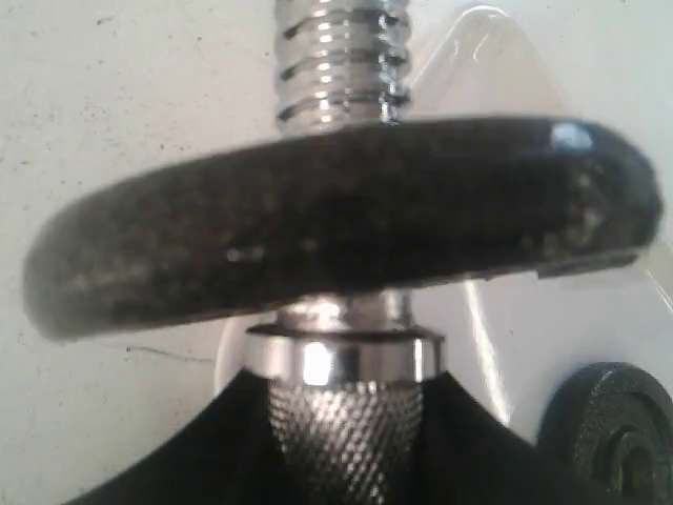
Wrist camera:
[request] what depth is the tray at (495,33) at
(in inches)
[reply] 10 in
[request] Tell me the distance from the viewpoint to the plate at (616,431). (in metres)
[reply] 0.22 m
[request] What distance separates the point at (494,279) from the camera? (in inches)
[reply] 9 in
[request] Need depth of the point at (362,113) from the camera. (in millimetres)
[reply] 78 mm
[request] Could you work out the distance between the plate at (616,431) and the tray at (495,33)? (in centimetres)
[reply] 19 cm
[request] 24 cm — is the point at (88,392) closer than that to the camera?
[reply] Yep
